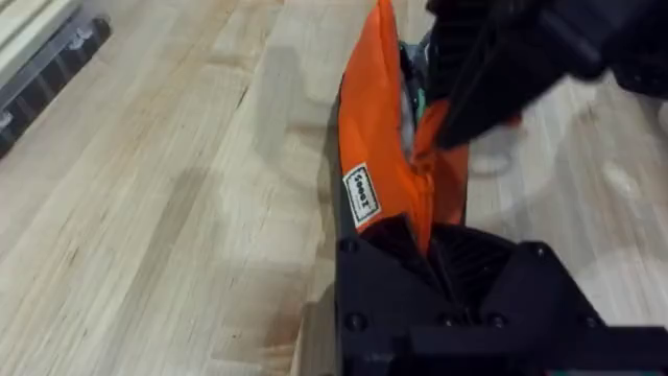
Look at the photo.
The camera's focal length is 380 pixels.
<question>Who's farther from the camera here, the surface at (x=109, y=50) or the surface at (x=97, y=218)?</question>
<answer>surface at (x=109, y=50)</answer>
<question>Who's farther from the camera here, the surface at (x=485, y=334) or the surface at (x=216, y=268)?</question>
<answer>surface at (x=216, y=268)</answer>
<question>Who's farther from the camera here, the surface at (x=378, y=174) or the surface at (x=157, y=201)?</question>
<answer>surface at (x=157, y=201)</answer>
